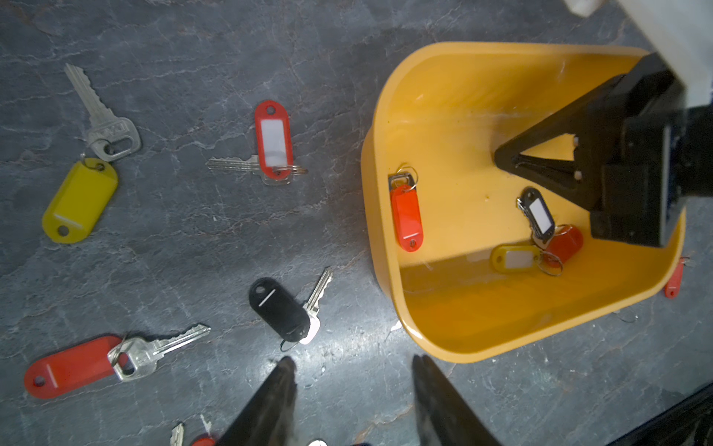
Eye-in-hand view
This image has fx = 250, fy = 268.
need width of the red tag near (271,113)
In millimeters, please. No need to be exact. Don't use digits.

Twenty-two millimetres

How far into the scene is the yellow tag near (511,257), counting from the camera? In millimeters, please. No need to be exact. Don't use digits.

Two hundred nineteen millimetres

Please estimate the real-world length of the black-tagged key near (273,304), taking its longest visible dimension. In millimeters, please. No need to be exact. Don't use digits.

Fifty millimetres

Tell me how long the red tag near (271,113) is, end to end. In millimeters, please. No need to be exact. Don't use digits.

Fifty millimetres

